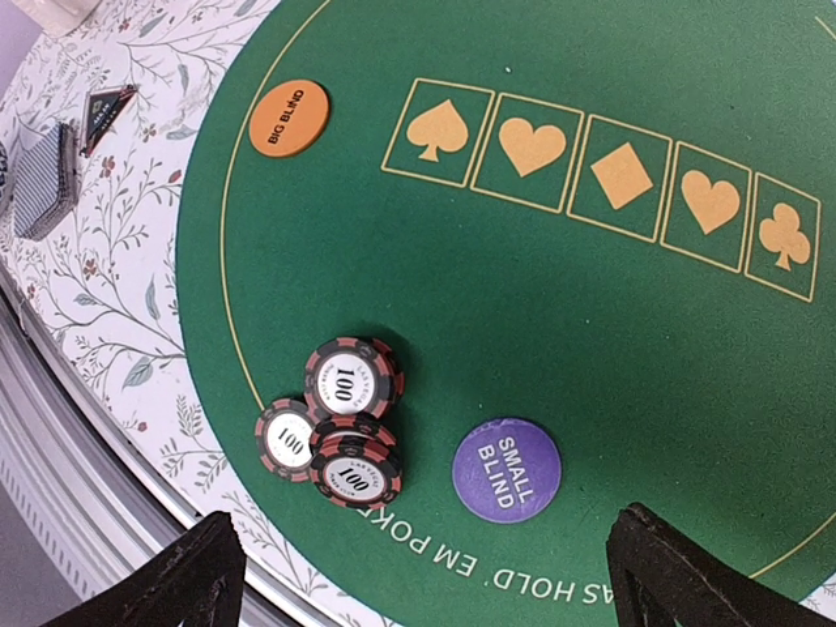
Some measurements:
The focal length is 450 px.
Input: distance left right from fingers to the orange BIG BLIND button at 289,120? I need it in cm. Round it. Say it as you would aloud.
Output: seven centimetres to the left
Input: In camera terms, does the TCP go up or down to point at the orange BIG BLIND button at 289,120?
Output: up
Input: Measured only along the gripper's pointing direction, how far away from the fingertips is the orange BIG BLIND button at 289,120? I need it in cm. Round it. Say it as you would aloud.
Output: eighteen centimetres
